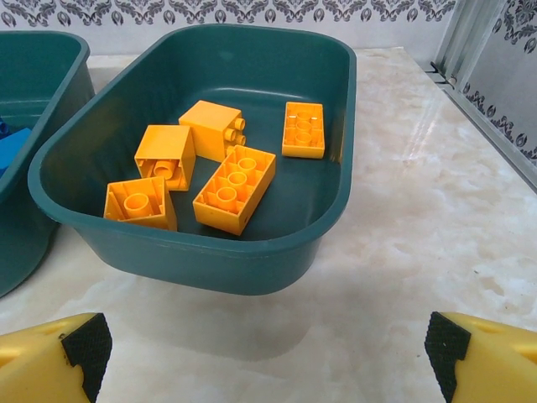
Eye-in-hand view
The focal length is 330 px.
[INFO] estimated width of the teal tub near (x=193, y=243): 16 centimeters.
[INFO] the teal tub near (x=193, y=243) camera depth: 14 centimeters.
